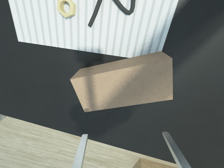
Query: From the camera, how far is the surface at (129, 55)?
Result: 224 millimetres
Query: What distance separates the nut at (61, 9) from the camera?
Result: 189 millimetres
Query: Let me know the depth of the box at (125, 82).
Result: 190 millimetres
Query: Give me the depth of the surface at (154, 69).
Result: 176 millimetres
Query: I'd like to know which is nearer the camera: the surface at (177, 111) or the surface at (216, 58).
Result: The surface at (216, 58)
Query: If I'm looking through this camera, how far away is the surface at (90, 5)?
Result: 191 millimetres
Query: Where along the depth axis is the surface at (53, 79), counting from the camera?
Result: 264 millimetres
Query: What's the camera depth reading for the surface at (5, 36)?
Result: 226 millimetres
